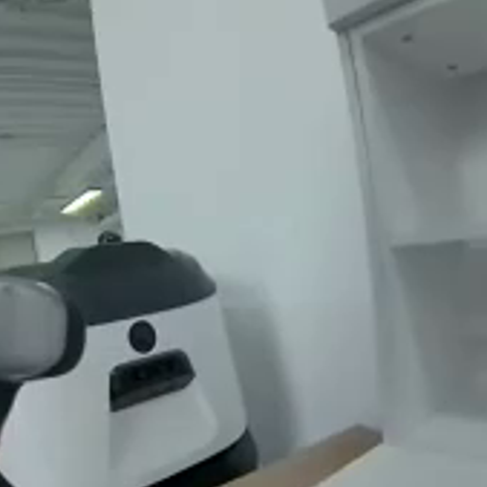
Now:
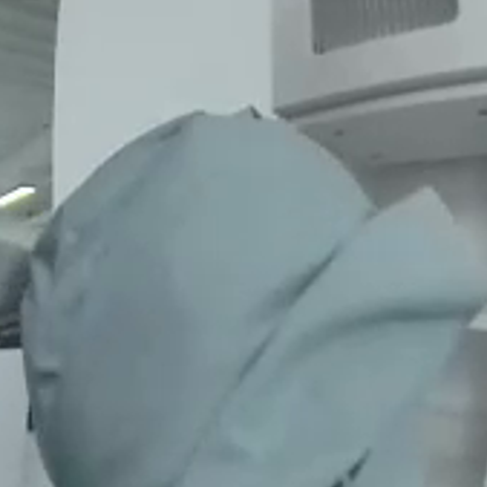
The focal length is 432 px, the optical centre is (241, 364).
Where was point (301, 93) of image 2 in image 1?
[357, 0]
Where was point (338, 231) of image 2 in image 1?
moved
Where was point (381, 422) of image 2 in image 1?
moved
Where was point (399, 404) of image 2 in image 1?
moved
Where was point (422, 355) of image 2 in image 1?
moved
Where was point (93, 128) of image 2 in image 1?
[145, 108]
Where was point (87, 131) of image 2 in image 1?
[140, 112]
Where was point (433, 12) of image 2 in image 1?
out of view
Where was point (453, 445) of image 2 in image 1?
out of view
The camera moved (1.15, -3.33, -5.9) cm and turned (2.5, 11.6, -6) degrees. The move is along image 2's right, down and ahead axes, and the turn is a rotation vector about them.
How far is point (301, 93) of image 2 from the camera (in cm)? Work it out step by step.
In image 1: (357, 0)
Lens distortion: too large to triangulate
Depth by eye ≈ 47.7 cm
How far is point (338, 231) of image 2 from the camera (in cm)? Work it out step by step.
In image 1: it moved, so can't triangulate
Depth by eye ≈ 8.3 cm
